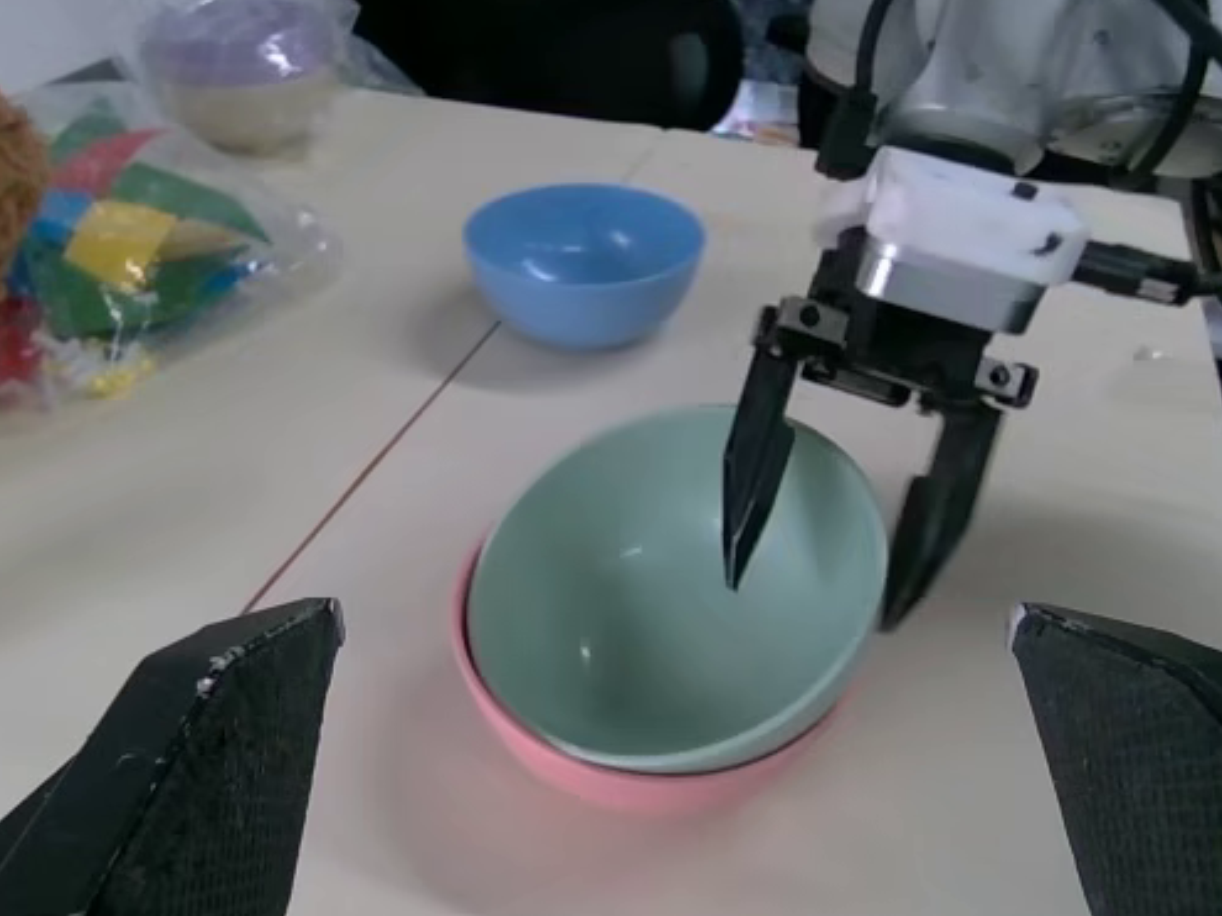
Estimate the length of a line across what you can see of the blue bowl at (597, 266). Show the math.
Real span ≈ 10.8 cm
Opposite edges: (470, 266), (697, 266)
Span in the image = 697 - 470 = 227 px
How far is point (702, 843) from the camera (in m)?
0.288
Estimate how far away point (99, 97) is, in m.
0.558
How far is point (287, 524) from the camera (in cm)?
39.9
